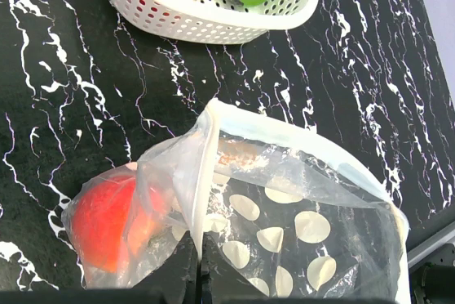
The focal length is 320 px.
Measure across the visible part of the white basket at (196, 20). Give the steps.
Actual span ≈ 18.0 cm
Edges: (130, 22), (305, 22)
Apparent span = 305 − 130 = 175 px
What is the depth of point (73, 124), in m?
0.299
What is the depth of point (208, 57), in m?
0.375
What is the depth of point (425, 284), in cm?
49.3
